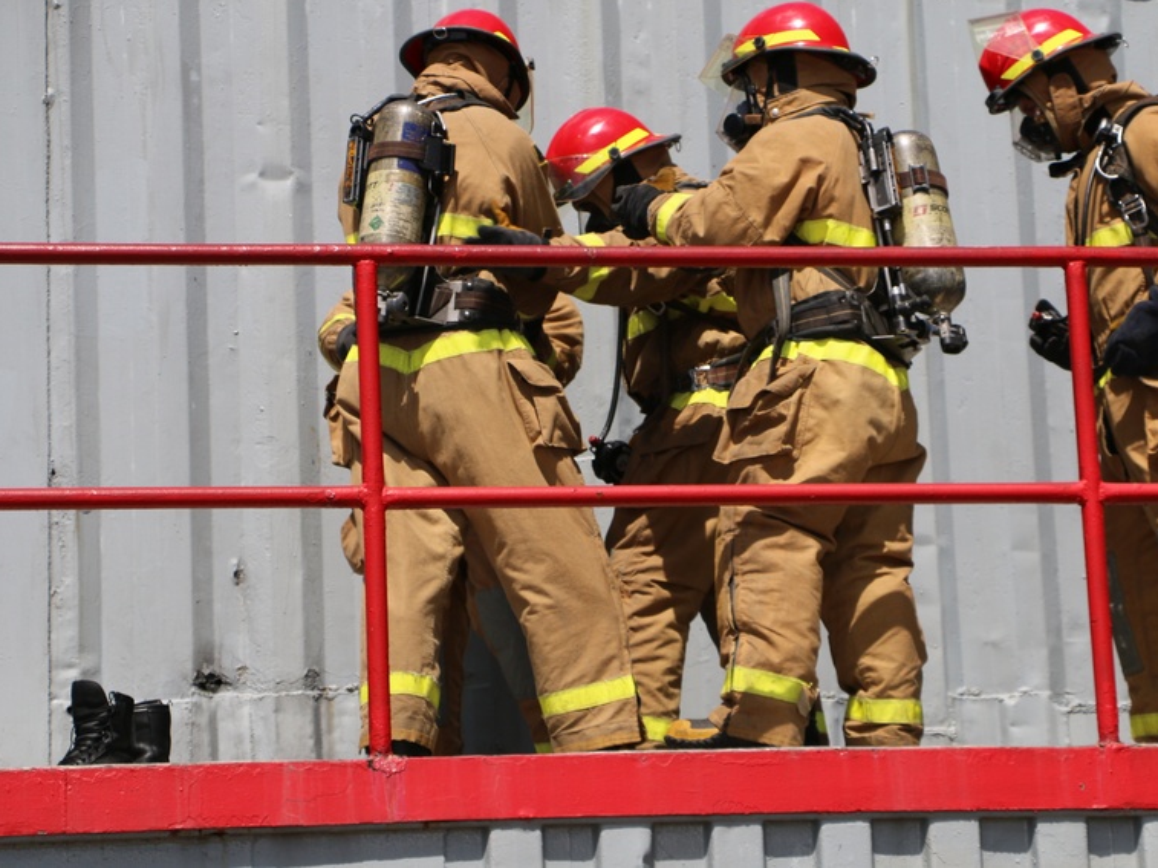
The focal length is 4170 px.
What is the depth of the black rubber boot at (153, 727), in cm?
1043.7
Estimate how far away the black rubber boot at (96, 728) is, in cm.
1039.1
